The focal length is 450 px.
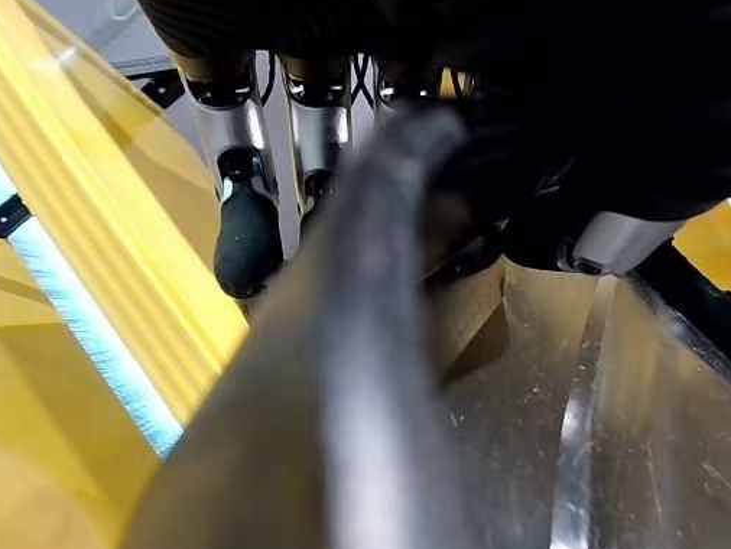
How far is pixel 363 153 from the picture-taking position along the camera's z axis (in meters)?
0.086

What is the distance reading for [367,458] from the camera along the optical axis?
63mm

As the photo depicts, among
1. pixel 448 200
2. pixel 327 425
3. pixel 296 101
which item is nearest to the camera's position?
pixel 327 425

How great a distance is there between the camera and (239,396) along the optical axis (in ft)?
0.235

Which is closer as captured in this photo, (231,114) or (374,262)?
(374,262)

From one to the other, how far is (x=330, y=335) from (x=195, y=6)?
57 mm

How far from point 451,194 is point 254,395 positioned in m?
0.054

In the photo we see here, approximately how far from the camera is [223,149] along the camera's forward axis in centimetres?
12.4

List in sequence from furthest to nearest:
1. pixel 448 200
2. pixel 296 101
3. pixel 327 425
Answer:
pixel 296 101, pixel 448 200, pixel 327 425

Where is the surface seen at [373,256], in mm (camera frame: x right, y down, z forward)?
(1, -3, 77)

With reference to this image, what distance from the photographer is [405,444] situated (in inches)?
2.65

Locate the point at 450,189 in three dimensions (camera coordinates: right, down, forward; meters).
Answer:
(0.016, -0.016, 0.091)

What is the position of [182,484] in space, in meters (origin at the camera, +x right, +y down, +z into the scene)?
(-0.029, 0.033, 0.068)

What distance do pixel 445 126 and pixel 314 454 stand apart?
0.206ft

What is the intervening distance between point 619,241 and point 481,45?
5.1cm

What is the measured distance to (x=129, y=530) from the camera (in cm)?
7.2

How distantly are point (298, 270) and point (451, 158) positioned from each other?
0.036 m

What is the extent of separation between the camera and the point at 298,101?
130 mm

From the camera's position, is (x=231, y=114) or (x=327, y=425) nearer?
(x=327, y=425)

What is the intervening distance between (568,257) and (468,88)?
1.85 inches

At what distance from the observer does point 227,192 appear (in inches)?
4.88

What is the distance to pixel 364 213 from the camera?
0.263ft
